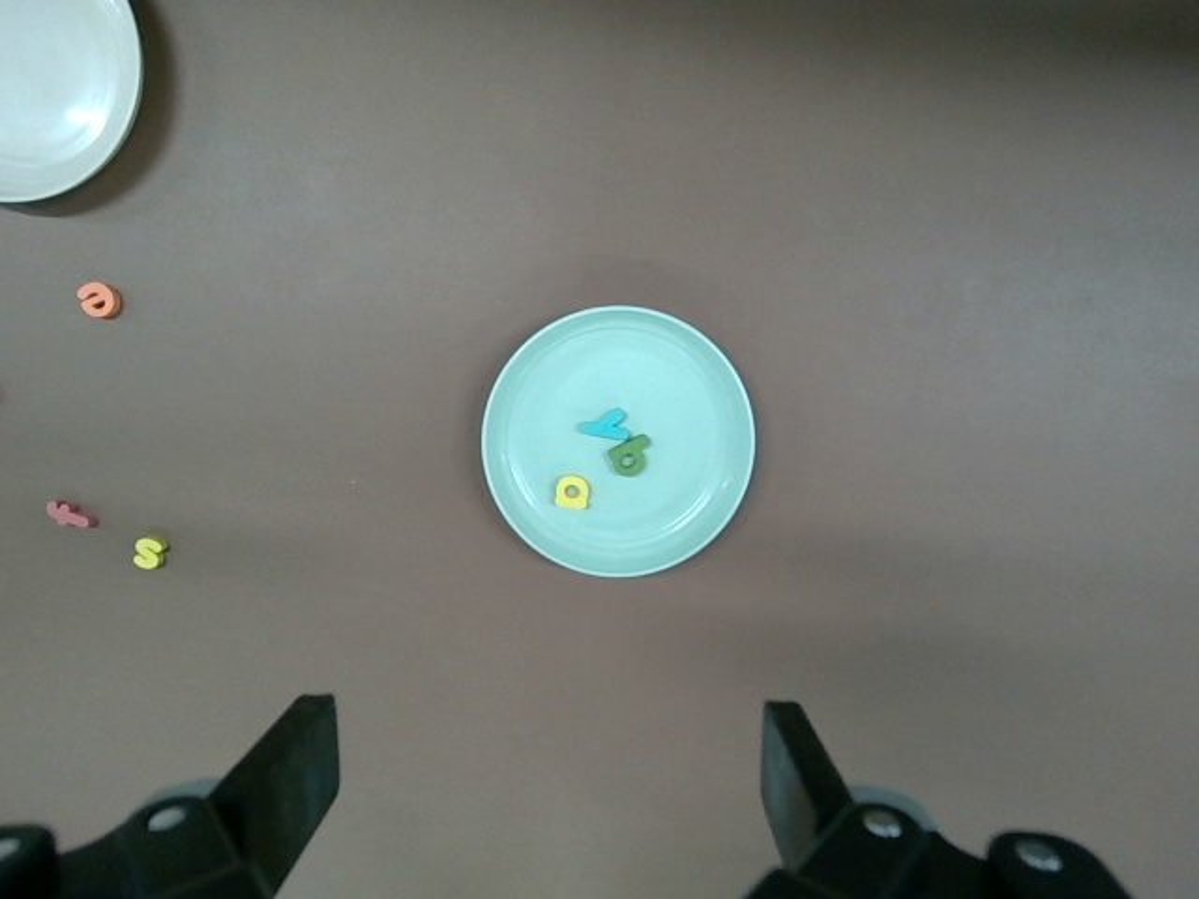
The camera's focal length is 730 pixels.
(1) Let's figure out how wide the blue plate at (606, 373) is. Report lengths in inches.
Solution: 7.7 in
